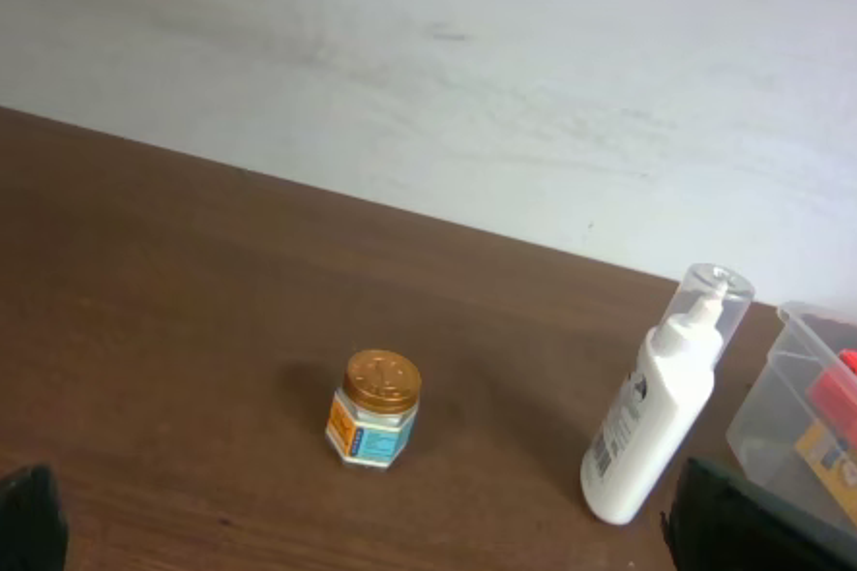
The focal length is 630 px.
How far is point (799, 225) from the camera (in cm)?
57.9
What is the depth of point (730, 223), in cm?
58.8
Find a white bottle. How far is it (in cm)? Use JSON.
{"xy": [666, 390], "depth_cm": 28.1}
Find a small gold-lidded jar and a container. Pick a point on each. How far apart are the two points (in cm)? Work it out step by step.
Small gold-lidded jar: pixel (374, 409), depth ≈ 30.3 cm
Container: pixel (825, 448), depth ≈ 33.0 cm
Offset in the image plane ≈ 24.1 cm
Depth offset = 33.0 - 30.3 = 2.7 cm
Total distance = √(offset in the image plane² + depth offset²) = √(24.1² + 2.7²) = 24.3 cm
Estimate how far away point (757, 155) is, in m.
0.557
